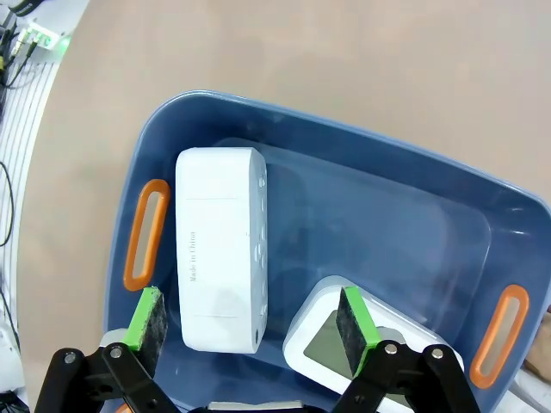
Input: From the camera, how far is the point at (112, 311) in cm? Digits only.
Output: 18.5
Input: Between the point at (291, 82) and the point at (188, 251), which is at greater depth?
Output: point at (291, 82)
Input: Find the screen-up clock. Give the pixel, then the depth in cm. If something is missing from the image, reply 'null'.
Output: (335, 351), 19.8 cm
